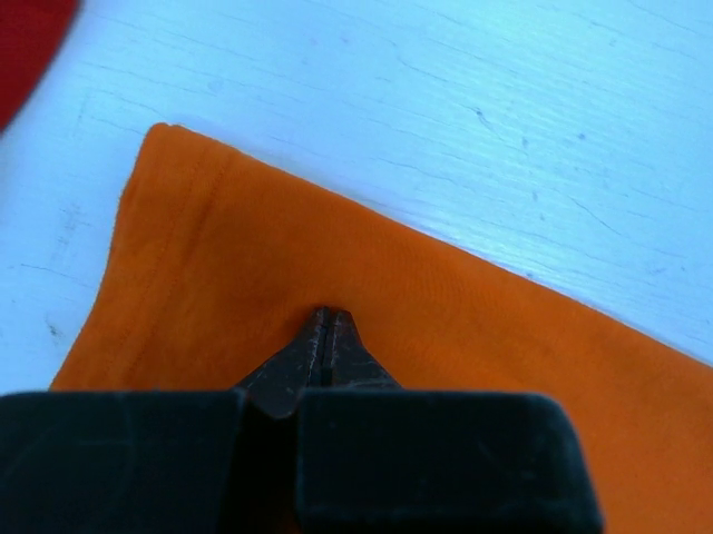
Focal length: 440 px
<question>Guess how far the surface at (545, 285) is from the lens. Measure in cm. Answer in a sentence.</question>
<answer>The surface at (545, 285) lies at roughly 15.5 cm from the camera.</answer>
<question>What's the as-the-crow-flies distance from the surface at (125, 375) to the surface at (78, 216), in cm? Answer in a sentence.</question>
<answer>distance from the surface at (125, 375) to the surface at (78, 216) is roughly 5.9 cm</answer>
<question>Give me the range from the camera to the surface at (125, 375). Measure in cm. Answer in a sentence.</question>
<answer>The depth of the surface at (125, 375) is 15.3 cm.</answer>
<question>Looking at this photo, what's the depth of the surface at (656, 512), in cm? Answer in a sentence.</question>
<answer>The picture puts the surface at (656, 512) at a depth of 15.5 cm.</answer>
